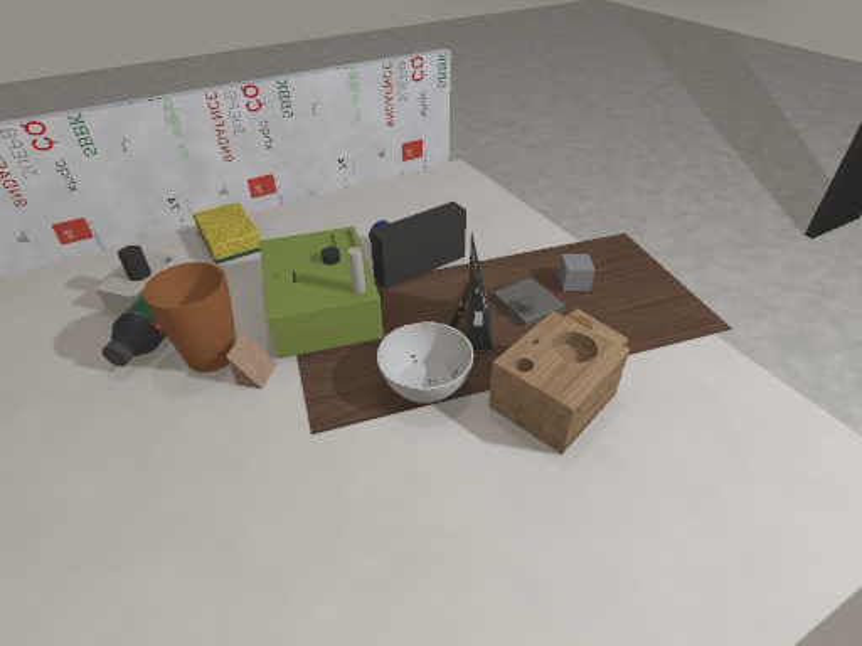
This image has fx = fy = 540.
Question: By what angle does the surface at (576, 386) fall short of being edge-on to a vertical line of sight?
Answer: 90°

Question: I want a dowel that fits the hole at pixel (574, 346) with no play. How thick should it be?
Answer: 46 mm

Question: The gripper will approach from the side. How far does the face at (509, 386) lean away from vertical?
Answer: 0°

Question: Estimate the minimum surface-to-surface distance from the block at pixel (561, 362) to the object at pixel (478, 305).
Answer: 52 mm

